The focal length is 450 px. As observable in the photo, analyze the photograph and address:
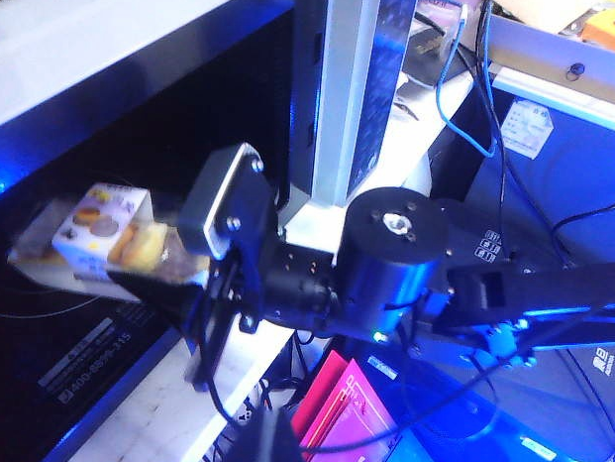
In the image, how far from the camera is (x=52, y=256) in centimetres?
32.5

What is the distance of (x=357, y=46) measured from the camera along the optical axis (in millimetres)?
327

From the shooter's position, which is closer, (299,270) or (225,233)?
(225,233)

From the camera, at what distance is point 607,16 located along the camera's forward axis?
65.0cm

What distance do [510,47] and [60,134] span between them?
2.235ft

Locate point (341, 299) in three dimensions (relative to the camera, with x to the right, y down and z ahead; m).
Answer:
(0.022, 0.045, 0.293)

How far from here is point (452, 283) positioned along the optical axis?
0.31 meters

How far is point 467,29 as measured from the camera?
691 millimetres

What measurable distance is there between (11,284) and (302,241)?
0.26 meters

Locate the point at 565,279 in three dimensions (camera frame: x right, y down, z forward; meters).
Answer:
(0.162, 0.030, 0.281)

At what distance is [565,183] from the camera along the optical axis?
72.7 cm

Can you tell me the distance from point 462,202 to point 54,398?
29.66 inches

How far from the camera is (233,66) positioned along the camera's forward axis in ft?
1.22

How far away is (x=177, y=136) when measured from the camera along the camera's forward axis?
0.48 m

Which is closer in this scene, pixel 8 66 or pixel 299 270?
pixel 8 66

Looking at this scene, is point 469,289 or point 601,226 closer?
point 469,289

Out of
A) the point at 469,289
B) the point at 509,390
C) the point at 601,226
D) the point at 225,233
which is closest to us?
the point at 225,233

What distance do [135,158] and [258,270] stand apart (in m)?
0.25

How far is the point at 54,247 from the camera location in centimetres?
31.8

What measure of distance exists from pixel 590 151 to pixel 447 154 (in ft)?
0.76

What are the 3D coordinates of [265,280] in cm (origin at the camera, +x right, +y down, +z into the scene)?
(-2.8, 3.3, 29.8)

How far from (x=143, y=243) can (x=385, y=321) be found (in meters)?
0.17

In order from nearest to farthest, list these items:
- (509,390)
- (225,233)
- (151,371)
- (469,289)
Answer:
(225,233)
(469,289)
(151,371)
(509,390)
